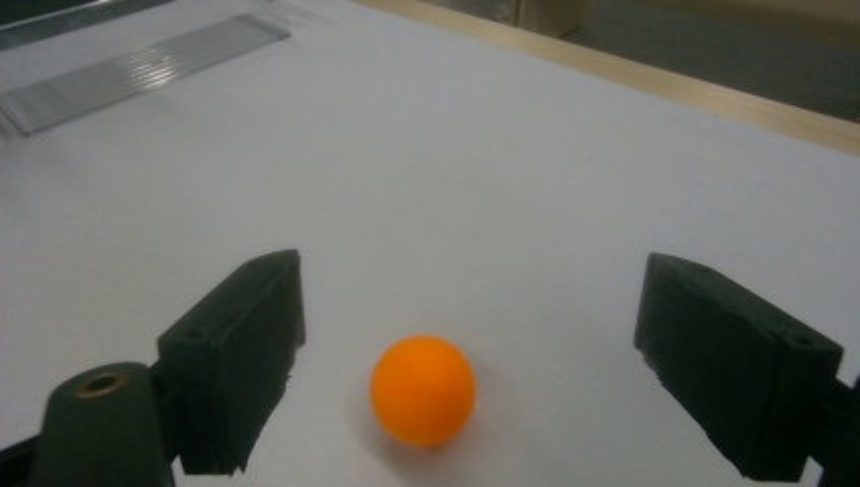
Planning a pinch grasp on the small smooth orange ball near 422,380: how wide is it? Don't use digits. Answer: four centimetres
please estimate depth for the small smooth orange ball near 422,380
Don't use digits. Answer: sixteen centimetres
